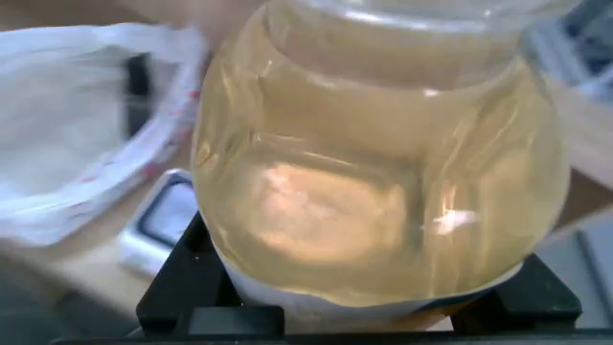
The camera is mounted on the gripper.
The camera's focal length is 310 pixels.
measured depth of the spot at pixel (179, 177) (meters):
0.422
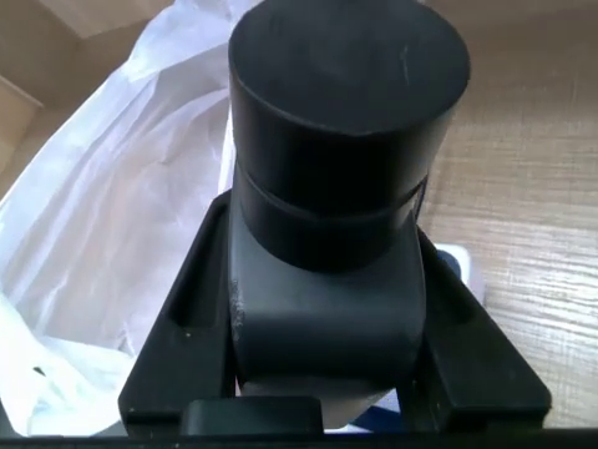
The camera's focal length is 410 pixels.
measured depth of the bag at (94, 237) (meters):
0.384
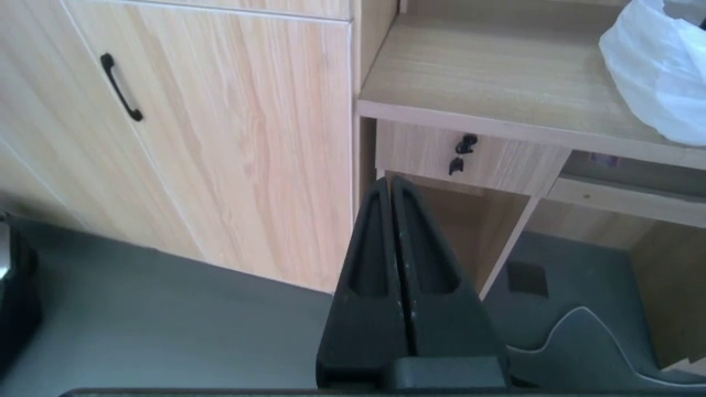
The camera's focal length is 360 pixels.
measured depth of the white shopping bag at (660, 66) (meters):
0.438
